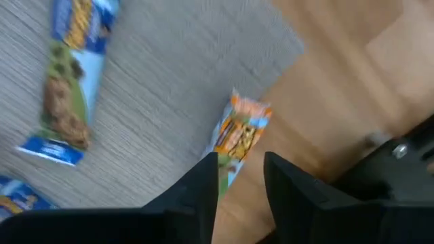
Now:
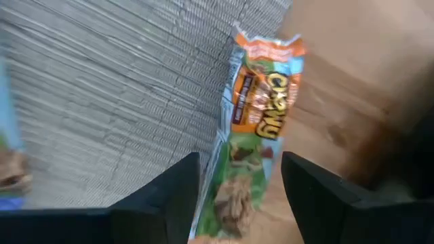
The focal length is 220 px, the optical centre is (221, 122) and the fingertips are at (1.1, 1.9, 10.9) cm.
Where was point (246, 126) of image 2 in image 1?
[222, 150]
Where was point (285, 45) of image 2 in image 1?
[260, 109]
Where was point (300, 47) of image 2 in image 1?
[269, 113]
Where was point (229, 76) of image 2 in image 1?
[221, 119]
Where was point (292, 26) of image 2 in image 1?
[268, 97]
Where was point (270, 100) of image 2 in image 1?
[241, 139]
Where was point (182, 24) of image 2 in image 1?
[203, 81]
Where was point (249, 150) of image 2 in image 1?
[221, 164]
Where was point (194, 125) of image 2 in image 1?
[193, 139]
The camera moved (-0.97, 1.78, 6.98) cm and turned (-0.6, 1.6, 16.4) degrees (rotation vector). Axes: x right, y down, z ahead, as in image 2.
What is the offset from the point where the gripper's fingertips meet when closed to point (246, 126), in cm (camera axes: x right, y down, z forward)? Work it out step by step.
In image 1: (222, 150)
Lens distortion: small
Corrected for the turn = (222, 150) rotated by (0.6, -1.6, -16.4) degrees = (223, 147)
Parallax in x = 223 - 246 = -23 px
Pixels from centre = 223 - 221 = 2 px
Depth = (focal length * move right - pixels from centre * move ahead) / parallax = (220 * (-0.97) - 2 * 6.98) / (-23) = (-213.4 - 13.96) / (-23) = -227.36 / (-23) = 9.9 cm
Right of the camera = (x - centre x) * depth / focal length = (246 - 221) * 9.9 / 220 = 1.1 cm
Down from the camera = (y - centre y) * depth / focal length = (126 - 122) * 9.9 / 220 = 0.2 cm
From the fingertips = (right, down, depth) - fingertips = (1.1, 0.2, 9.9) - (1.1, 1.9, 10.9) = (0.0, -1.7, -1.0) cm
Is that point where the fingertips would close? no
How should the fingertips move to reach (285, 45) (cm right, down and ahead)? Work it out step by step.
In image 1: (260, 109)
Lens distortion: small
Corrected for the turn = (260, 109) rotated by (0.6, -1.6, -16.4) degrees = (248, 97)
Parallax in y = 97 - 45 = 52 px
Pixels from centre = 97 - 122 = -25 px
Depth = (focal length * move down - pixels from centre * move ahead) / parallax = (220 * 1.78 - (-25) * 6.98) / 52 = (391.6 - (-174.5)) / 52 = 566.1 / 52 = 10.9 cm
Right of the camera = (x - centre x) * depth / focal length = (285 - 221) * 10.9 / 220 = 3.2 cm
Down from the camera = (y - centre y) * depth / focal length = (45 - 122) * 10.9 / 220 = -3.8 cm
From the fingertips = (right, down, depth) - fingertips = (3.2, -3.8, 10.9) - (1.1, 1.9, 10.9) = (2.1, -5.7, 0.0) cm
Is that point where the fingertips would close? no
